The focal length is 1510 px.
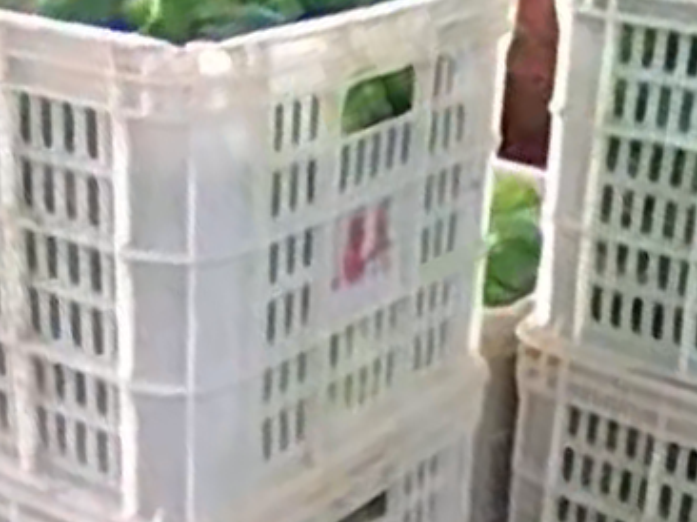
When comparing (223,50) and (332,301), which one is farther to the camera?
(332,301)

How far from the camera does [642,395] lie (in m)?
1.070

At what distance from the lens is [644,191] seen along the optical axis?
3.433 feet

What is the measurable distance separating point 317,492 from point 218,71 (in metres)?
0.300

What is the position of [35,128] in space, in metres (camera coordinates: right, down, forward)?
(-0.170, -0.072, 0.815)

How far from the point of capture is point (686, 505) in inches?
42.67

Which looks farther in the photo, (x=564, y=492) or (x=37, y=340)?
(x=564, y=492)

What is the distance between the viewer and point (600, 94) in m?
1.049

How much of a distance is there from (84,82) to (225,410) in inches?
7.83

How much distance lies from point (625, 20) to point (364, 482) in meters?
0.350

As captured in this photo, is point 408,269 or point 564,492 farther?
point 564,492

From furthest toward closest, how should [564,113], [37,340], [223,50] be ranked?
[564,113] > [37,340] > [223,50]

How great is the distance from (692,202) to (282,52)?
1.210 feet

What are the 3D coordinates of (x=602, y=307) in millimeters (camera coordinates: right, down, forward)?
(183, 34, 1092)

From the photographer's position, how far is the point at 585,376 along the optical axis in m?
1.091

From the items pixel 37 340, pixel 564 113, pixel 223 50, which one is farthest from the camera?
pixel 564 113

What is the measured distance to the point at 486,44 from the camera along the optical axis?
934 mm

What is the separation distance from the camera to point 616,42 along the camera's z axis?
1.018 metres

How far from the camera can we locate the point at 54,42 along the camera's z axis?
790 millimetres

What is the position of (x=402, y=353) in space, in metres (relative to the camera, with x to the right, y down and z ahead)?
(0.035, 0.060, 0.978)

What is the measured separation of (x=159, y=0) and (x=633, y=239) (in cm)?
39.5

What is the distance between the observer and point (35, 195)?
84.7 cm

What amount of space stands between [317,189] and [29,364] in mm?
197
